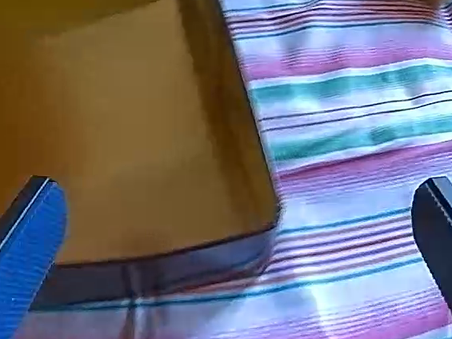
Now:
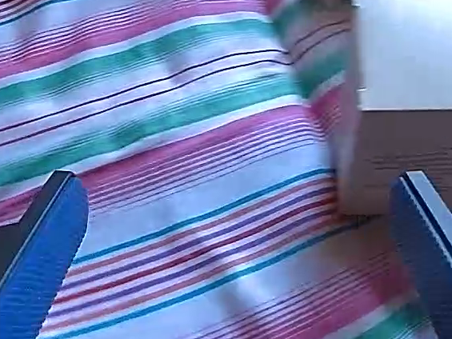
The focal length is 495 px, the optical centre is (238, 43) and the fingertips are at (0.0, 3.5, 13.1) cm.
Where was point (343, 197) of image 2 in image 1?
out of view
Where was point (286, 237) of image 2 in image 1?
out of view
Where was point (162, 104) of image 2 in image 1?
[406, 118]
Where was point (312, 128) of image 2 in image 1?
out of view
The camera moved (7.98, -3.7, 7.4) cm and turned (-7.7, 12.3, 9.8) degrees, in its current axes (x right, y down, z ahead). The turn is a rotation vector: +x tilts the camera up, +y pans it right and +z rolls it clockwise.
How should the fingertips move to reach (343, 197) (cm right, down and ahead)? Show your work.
In image 1: out of view, so can't triangulate
Depth ≈ 20.2 cm
Right of the camera ≈ 4.5 cm
Down from the camera ≈ 6.6 cm
Offset = (right, down, depth) − fingertips = (4.5, 6.6, 20.2) − (0.0, 3.5, 13.1) = (4.5, 3.1, 7.1) cm
Would closing now pinch that exact spot? no
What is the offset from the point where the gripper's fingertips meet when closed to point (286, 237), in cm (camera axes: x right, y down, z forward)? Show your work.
In image 1: out of view, so can't triangulate
Depth ≈ 20.1 cm
Right of the camera ≈ 2.1 cm
Down from the camera ≈ 8.4 cm
Offset = (right, down, depth) − fingertips = (2.1, 8.4, 20.1) − (0.0, 3.5, 13.1) = (2.1, 4.9, 7.0) cm
Would closing now pinch that exact spot? no
